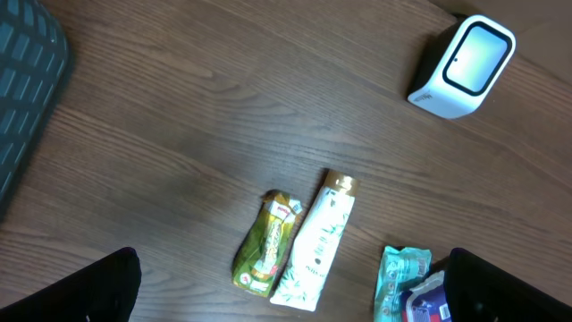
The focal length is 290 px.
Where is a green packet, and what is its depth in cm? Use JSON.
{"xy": [261, 251], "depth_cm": 38.5}
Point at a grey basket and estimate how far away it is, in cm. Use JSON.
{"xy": [34, 53], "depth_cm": 29.0}
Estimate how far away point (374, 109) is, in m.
0.452
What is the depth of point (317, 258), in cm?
41.0
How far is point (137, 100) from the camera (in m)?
0.388
